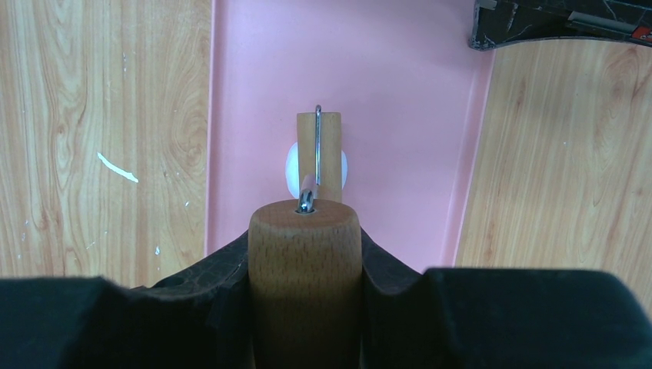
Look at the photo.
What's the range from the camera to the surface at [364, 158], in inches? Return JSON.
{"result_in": 10.9}
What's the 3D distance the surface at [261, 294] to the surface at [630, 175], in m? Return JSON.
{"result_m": 0.414}
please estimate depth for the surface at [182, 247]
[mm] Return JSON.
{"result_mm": 269}
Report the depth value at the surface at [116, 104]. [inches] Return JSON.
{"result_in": 9.3}
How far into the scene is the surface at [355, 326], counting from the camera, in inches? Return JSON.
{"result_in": 3.6}
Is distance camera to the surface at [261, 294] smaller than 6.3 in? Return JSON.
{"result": true}
